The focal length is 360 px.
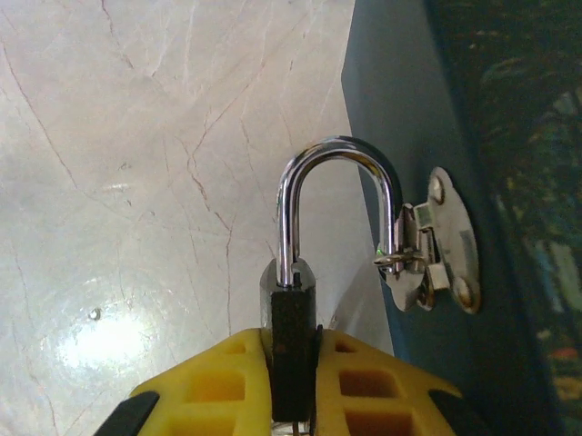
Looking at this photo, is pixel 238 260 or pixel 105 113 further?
pixel 105 113

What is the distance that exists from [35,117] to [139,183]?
6.4 centimetres

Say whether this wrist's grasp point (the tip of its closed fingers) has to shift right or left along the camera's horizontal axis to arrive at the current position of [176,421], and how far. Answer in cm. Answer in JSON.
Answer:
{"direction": "left", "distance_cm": 2.0}

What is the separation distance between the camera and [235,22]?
0.529 ft

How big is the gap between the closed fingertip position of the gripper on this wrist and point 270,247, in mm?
49

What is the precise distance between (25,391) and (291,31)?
0.180m

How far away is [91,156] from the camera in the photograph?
0.504 ft

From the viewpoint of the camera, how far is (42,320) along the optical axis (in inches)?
5.47

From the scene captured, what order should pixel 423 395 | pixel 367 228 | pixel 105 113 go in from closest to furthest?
pixel 423 395, pixel 367 228, pixel 105 113

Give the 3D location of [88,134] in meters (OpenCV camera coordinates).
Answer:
(-0.087, -0.037, 0.156)

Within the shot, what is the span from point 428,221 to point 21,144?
0.580ft

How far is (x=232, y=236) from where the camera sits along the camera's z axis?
13.8 cm

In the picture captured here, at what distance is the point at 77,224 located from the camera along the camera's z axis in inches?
5.78

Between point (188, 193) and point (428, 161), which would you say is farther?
point (188, 193)

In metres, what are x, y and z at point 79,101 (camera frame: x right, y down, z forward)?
(-0.094, -0.054, 0.161)

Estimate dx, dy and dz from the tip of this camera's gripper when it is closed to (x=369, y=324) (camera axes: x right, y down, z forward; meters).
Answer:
(0.028, 0.002, 0.032)

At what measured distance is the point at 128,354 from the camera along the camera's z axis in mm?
132

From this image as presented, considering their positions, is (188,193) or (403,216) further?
(188,193)

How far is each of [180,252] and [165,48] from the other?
9.5 cm

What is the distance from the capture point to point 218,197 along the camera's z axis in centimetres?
14.2

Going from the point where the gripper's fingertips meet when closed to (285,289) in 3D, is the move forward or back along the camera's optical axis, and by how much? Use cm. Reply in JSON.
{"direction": "back", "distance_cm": 2.1}

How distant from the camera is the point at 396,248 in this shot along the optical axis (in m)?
0.071

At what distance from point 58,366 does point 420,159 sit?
0.146m

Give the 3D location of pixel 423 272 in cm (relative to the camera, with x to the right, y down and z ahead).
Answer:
(2.6, 1.0, 6.7)

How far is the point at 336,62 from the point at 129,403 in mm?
141

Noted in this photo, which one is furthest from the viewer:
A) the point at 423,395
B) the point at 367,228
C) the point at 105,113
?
the point at 105,113

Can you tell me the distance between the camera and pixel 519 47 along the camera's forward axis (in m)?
0.053
